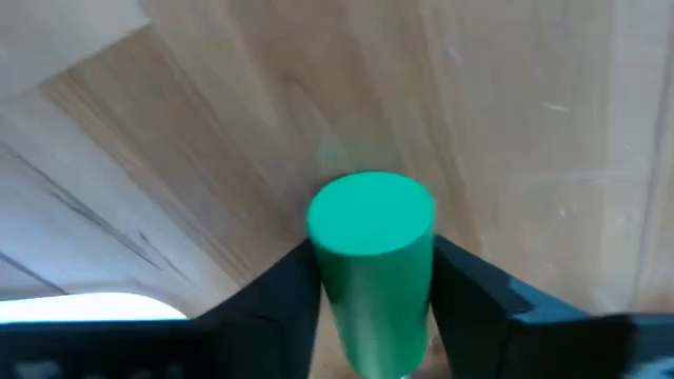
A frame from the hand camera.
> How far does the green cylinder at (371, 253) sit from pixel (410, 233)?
1.0 centimetres
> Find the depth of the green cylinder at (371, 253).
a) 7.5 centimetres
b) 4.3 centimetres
a)
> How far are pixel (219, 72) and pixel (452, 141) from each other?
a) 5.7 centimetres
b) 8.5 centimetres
a)
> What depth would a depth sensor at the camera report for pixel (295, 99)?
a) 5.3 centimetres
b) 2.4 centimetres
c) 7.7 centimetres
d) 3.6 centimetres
c)
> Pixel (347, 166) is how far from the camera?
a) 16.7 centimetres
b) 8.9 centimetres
b)
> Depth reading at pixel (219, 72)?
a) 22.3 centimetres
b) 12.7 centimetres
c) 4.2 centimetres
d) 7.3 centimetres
d)
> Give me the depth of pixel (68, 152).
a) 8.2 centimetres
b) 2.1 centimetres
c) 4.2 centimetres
a)
